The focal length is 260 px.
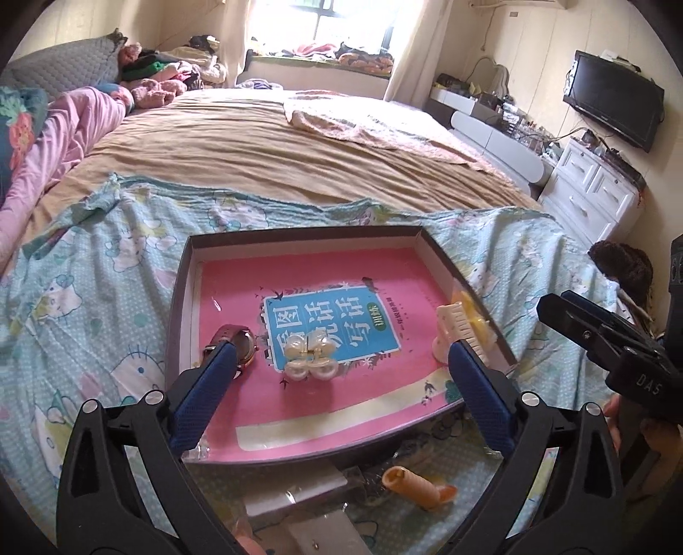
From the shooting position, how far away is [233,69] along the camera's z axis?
5.325 ft

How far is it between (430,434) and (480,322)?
12.2cm

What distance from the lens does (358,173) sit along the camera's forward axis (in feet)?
1.736

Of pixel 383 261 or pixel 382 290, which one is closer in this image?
pixel 382 290

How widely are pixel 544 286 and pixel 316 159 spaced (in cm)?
51.5

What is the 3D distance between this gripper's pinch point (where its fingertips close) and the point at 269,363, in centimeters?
11.0

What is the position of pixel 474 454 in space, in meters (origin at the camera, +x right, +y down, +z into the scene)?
(0.121, 0.165, 0.174)

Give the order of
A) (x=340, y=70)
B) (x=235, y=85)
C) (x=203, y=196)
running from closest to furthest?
(x=203, y=196) → (x=235, y=85) → (x=340, y=70)

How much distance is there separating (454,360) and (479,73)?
320.0cm

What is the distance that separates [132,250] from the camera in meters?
0.266

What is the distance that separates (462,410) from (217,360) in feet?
0.727

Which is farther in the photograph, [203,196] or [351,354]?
[203,196]

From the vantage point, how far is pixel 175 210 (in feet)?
1.105

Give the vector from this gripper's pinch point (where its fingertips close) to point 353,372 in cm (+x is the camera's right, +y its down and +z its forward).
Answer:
(1.2, 5.3, 9.1)

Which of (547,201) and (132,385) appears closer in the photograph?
(132,385)

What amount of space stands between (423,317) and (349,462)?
17.7 cm

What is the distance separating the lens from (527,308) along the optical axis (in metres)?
0.318

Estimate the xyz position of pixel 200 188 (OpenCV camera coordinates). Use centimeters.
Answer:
(-24.2, -14.6, 39.1)

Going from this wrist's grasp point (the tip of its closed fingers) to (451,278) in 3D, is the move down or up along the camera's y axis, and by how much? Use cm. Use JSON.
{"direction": "up", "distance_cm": 2.7}

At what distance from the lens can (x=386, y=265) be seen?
0.333 meters

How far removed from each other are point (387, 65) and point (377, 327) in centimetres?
290.6

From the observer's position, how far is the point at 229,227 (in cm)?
33.0

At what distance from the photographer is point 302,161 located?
533 millimetres

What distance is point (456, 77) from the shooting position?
6.917 ft

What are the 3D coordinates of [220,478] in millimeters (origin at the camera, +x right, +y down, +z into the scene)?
(-88, 150, 133)

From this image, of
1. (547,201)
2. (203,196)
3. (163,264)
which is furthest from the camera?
(547,201)

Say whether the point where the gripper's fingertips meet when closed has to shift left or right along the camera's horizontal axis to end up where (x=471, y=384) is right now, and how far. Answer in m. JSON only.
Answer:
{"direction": "right", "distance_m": 0.052}
